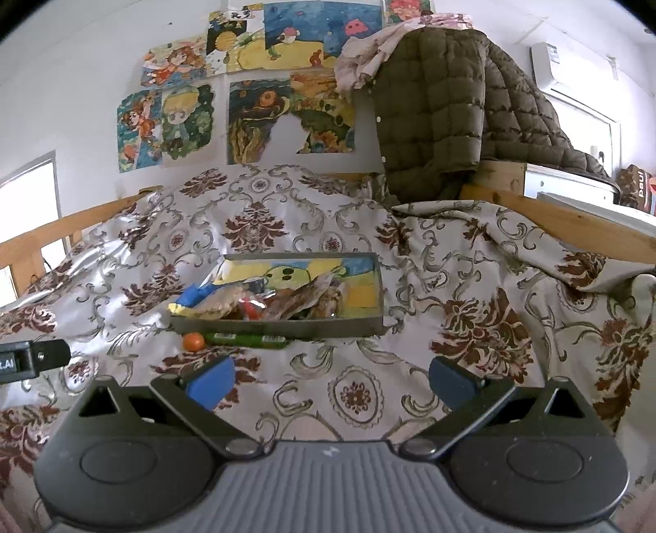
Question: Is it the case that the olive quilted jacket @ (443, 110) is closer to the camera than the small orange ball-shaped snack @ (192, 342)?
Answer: no

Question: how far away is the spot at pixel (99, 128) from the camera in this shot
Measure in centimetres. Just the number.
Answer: 98.6

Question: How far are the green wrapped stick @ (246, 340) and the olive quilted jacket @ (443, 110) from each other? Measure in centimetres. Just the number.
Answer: 71.9

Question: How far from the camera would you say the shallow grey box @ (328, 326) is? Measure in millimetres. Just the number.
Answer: 439

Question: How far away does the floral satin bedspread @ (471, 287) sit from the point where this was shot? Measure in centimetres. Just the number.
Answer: 45.6

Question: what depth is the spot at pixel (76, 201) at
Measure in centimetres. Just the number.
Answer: 110.1

